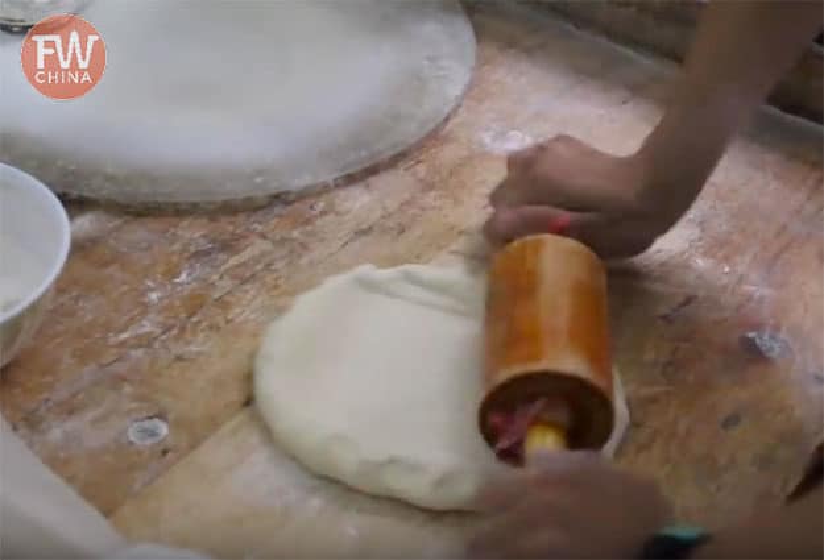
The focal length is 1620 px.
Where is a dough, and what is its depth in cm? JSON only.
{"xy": [384, 384], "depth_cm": 122.0}
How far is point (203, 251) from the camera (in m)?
1.358
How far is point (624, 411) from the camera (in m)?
1.221
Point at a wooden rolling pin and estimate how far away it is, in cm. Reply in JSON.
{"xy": [547, 348], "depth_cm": 112.6}
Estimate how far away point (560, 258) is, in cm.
120.7
